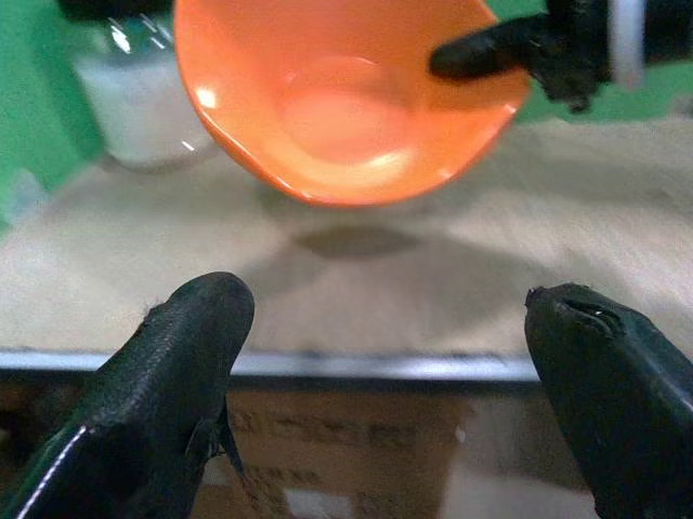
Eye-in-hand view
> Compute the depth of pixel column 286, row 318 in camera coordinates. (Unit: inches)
10.5
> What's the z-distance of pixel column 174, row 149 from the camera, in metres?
0.421
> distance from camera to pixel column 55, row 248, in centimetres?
33.3
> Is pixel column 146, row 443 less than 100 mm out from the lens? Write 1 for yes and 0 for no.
1
